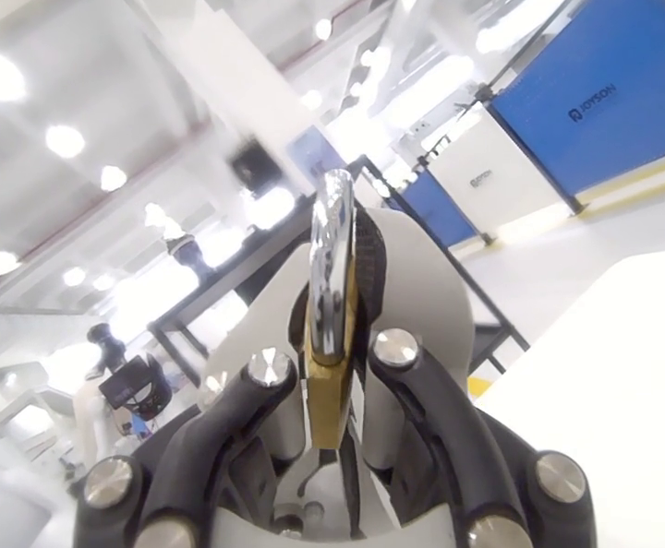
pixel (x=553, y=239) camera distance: 321 centimeters
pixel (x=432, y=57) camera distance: 492 centimeters
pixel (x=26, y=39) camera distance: 227 centimeters
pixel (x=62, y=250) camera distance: 417 centimeters
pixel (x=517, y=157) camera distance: 335 centimeters
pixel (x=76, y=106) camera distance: 293 centimeters
